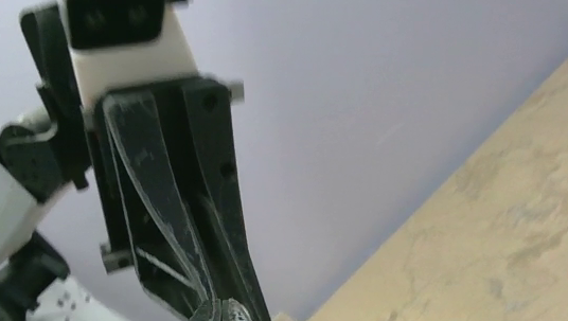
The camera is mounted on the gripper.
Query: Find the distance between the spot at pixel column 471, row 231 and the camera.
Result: approx. 24.8 inches
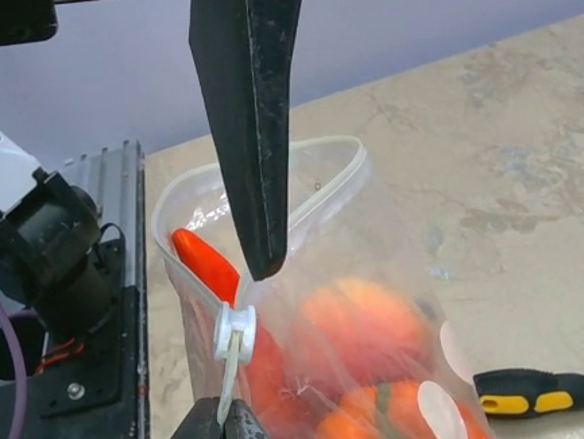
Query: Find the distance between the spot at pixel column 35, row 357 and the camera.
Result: approx. 19.3 inches
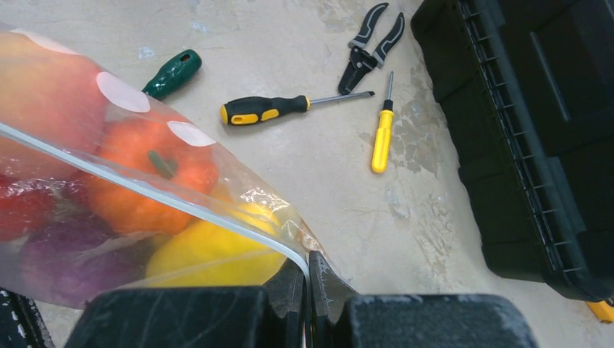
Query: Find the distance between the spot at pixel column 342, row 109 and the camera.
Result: approx. 15.7 inches
